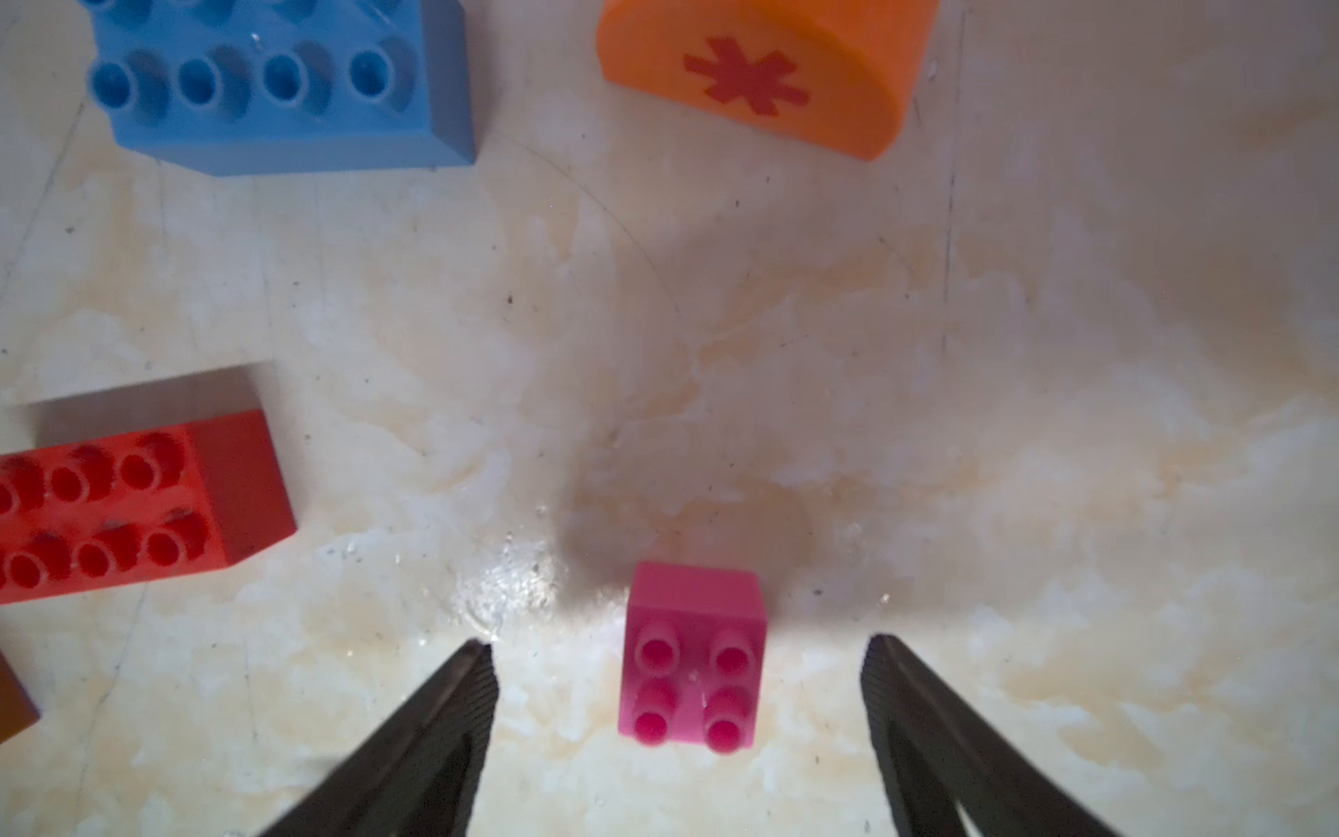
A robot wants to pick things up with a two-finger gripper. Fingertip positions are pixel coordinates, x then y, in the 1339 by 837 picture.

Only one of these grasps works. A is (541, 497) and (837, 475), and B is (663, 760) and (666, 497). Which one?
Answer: B

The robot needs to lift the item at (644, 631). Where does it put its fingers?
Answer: [[587, 627], [795, 647]]

